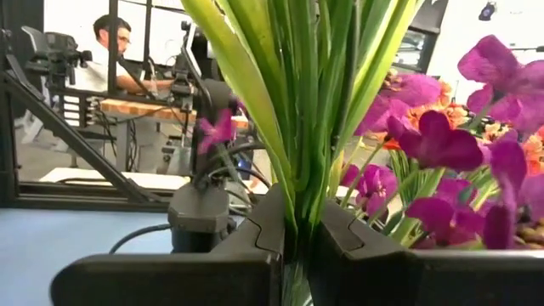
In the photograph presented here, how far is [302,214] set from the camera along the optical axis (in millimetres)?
83

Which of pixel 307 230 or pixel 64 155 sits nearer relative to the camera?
pixel 307 230

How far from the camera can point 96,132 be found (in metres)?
1.585

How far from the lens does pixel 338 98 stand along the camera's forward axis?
75 mm

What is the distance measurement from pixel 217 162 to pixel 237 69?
24.7cm

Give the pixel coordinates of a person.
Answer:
(103,39)

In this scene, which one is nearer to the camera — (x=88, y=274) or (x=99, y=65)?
(x=88, y=274)

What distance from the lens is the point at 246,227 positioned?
0.070 meters

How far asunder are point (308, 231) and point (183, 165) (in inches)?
95.38

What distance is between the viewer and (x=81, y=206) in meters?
0.510

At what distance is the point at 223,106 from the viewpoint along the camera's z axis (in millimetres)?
294

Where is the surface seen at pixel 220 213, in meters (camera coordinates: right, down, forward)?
(-0.050, 0.063, 0.275)

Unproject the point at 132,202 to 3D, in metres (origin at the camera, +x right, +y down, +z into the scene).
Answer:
(-0.270, 0.103, 0.537)

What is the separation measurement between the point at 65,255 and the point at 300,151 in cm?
47.1

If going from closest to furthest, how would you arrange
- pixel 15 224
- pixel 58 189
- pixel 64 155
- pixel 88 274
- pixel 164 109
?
pixel 88 274, pixel 15 224, pixel 58 189, pixel 164 109, pixel 64 155

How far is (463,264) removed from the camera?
0.035 m

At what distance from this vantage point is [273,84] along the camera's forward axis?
74 millimetres

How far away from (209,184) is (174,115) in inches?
49.66
